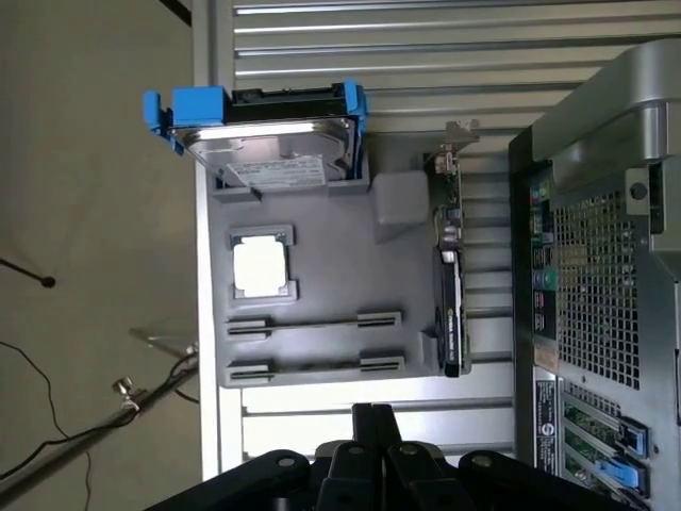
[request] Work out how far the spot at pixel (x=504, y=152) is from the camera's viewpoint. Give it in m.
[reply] 0.371 m
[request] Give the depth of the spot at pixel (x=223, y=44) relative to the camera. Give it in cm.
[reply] 37.8 cm
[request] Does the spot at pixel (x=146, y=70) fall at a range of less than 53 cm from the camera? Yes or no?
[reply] No
